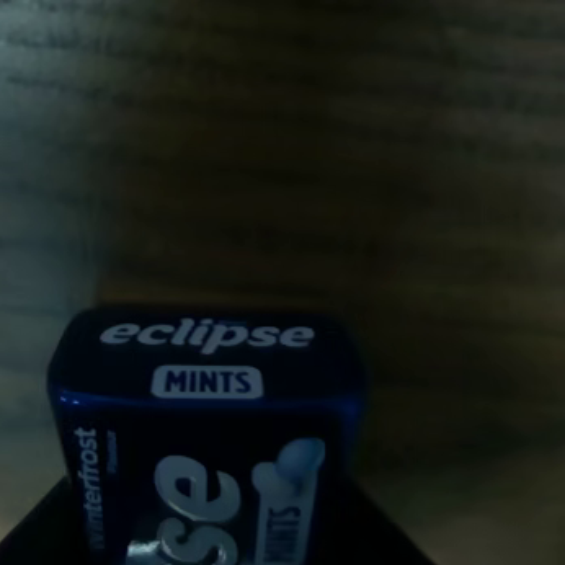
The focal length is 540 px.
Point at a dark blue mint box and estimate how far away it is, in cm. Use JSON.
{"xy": [208, 397], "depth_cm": 6.1}
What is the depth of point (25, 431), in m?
0.09
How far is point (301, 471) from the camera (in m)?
0.06
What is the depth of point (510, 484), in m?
0.10
